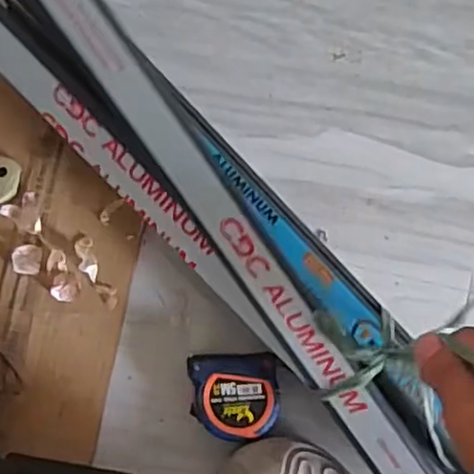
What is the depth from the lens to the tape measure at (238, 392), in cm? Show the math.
Edge pixels: (193, 397), (279, 397)
Actual size parallel to the image plane ~ 6.8 cm
Size in the image = 279 - 193 = 86 px
Focal length ~ 660 px
Depth = focal length * actual size / size in the image = 660 * 6.8 / 86 = 52.2 cm
